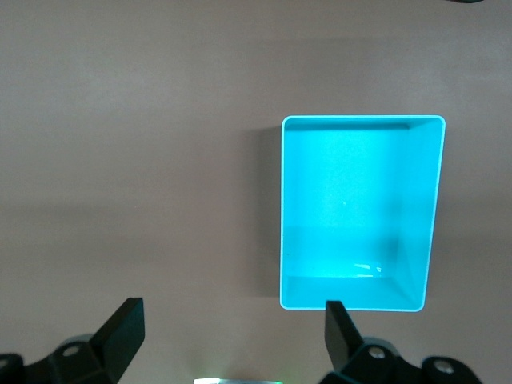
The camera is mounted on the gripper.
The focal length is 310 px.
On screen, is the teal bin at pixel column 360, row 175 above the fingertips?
yes
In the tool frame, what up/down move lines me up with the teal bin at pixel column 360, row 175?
46 millimetres up
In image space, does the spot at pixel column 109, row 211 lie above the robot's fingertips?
yes
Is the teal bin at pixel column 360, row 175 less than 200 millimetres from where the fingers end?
no
